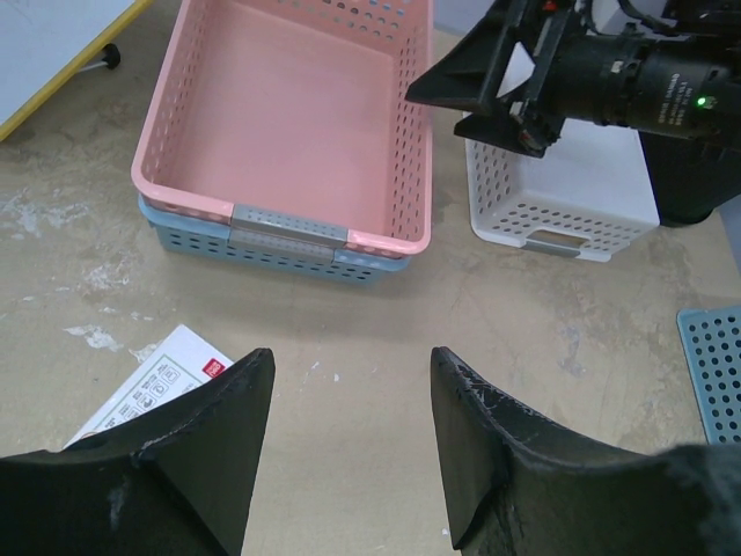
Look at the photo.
(1) Is the separation between the blue basket at (183,234) and the tool tip below 10 cm? Answer yes or no.
Solution: no
(2) would 14 cm of forward travel leave the gripper short of the pink basket at (281,122)
Answer yes or no.
Solution: yes
(3) how much do we shift the wrist sideways to center the fingers on the pink basket at (281,122)
I need it in cm.
Solution: left: 8.1
